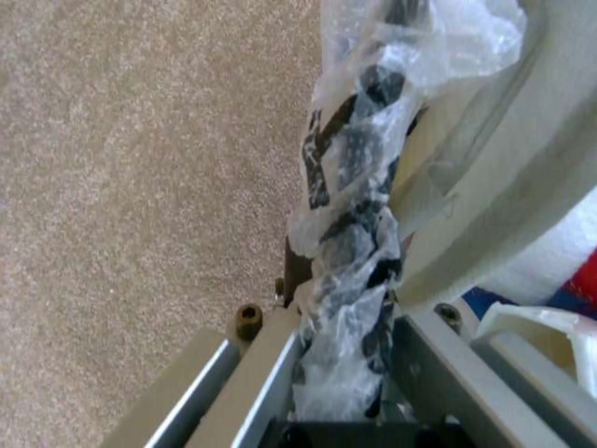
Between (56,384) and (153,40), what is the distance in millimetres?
303

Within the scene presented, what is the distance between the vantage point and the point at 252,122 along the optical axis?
0.322 m

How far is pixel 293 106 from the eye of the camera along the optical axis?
0.322 meters

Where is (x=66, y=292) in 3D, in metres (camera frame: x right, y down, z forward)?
(-0.253, 0.053, 0.326)

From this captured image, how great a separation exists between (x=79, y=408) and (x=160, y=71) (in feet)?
0.961

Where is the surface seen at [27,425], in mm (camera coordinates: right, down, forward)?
(-298, 164, 330)

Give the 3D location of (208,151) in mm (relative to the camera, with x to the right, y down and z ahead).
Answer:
(-95, -61, 323)

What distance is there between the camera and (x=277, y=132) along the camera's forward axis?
32.3 cm

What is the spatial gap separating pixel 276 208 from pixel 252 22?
15.0cm

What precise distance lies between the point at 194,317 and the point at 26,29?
0.949 ft

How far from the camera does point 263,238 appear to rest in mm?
328

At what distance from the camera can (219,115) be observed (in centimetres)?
32.1

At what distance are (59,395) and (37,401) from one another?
24 millimetres

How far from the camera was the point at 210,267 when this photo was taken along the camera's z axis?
0.328 m

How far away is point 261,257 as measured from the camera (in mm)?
329

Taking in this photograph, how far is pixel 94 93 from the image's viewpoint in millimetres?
318

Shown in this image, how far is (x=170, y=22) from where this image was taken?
1.039ft

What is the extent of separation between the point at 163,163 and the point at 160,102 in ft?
0.160
